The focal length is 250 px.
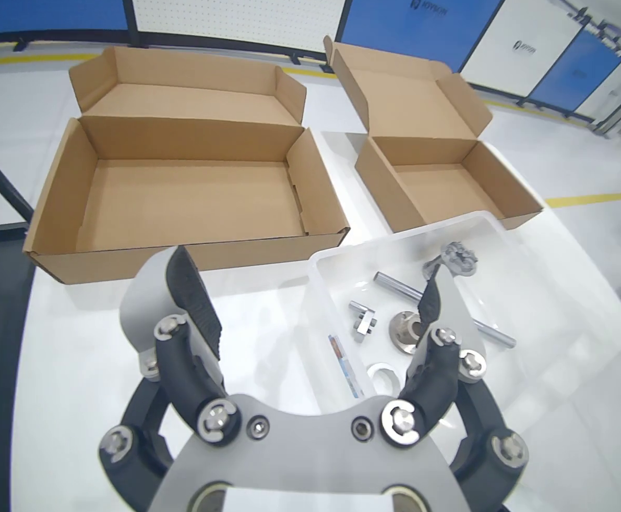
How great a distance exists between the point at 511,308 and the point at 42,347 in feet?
1.83

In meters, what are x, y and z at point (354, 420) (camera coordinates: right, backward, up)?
(0.011, -0.062, -0.041)

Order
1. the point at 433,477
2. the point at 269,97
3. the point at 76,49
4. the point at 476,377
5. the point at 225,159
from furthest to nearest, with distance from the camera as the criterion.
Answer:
the point at 76,49
the point at 269,97
the point at 225,159
the point at 476,377
the point at 433,477

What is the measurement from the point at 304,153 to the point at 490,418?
0.39m

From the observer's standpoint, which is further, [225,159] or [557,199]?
[557,199]

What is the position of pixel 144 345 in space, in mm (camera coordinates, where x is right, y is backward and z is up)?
(-58, -83, -32)

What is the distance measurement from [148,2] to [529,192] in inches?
81.33

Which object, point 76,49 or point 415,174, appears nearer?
point 415,174

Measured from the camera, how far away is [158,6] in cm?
129.5

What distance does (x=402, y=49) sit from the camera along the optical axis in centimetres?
195.9

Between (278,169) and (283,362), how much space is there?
12.62 inches

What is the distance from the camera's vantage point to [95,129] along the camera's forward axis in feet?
1.02

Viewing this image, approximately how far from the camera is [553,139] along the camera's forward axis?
2461 mm

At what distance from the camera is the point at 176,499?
0.156 feet

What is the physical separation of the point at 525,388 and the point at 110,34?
233.2 cm

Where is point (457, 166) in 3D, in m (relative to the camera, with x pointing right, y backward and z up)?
(0.351, -0.601, 0.214)

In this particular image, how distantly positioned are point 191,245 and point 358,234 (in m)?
0.25

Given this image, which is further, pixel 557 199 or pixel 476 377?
pixel 557 199

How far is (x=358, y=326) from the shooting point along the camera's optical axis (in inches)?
12.10

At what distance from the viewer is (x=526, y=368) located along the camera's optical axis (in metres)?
0.35

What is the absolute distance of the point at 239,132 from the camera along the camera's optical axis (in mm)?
385

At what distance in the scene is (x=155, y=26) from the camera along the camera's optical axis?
1.37 metres

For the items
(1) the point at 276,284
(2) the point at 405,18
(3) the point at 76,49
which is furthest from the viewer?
(2) the point at 405,18
